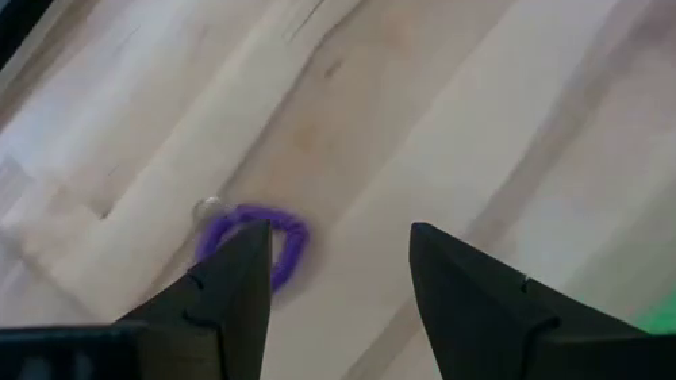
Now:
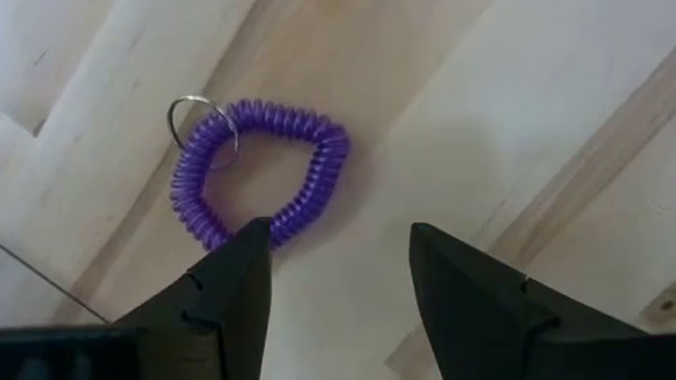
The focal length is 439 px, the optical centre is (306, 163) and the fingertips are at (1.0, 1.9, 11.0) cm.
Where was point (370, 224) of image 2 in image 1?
[323, 287]
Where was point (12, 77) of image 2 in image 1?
[93, 181]
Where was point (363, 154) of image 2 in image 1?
[318, 241]
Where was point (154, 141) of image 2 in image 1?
[181, 227]
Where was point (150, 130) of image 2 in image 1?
[179, 219]
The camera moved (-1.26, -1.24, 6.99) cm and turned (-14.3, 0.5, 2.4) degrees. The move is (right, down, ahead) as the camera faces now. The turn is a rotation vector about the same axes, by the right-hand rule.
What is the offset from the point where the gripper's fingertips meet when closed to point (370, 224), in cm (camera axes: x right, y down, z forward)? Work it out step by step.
Same point in image 1: (323, 287)
Lens distortion: small
With the camera's turn undone = (323, 287) rotated by (14.3, -0.5, -2.4) degrees = (321, 174)
Disparity in y = 174 − 224 = -50 px
Pixels from centre = 174 − 163 = 11 px
Depth = (focal length × move down − pixels from centre × move ahead) ÷ disparity = (439 × (-1.24) − 11 × 6.99) ÷ (-50) = (-544.36 − 76.89) ÷ (-50) = -621.25 ÷ (-50) = 12.4 cm
Right of the camera = (x − centre x) × depth ÷ focal length = (370 − 306) × 12.4 ÷ 439 = 1.8 cm
Down from the camera = (y − centre y) × depth ÷ focal length = (224 − 163) × 12.4 ÷ 439 = 1.7 cm
Offset = (right, down, depth) − fingertips = (1.8, 1.7, 12.4) − (1.0, 1.9, 11.0) = (0.8, -0.2, 1.4) cm
Between the fingers? maybe
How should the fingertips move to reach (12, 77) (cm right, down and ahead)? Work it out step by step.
Same point in image 1: (93, 181)
Lens distortion: small
With the camera's turn undone = (93, 181) rotated by (14.3, -0.5, -2.4) degrees = (83, 79)
Disparity in x = 83 − 12 = 71 px
Pixels from centre = 83 − 306 = -223 px
Depth = (focal length × move right − pixels from centre × move ahead) ÷ disparity = (439 × (-1.26) − (-223) × 6.99) ÷ 71 = (-553.14 − (-1558.77)) ÷ 71 = 1005.63 ÷ 71 = 14.2 cm
Right of the camera = (x − centre x) × depth ÷ focal length = (12 − 306) × 14.2 ÷ 439 = -9.5 cm
Down from the camera = (y − centre y) × depth ÷ focal length = (77 − 163) × 14.2 ÷ 439 = -2.8 cm
Offset = (right, down, depth) − fingertips = (-9.5, -2.8, 14.2) − (1.0, 1.9, 11.0) = (-10.5, -4.7, 3.2) cm
Between the fingers? no
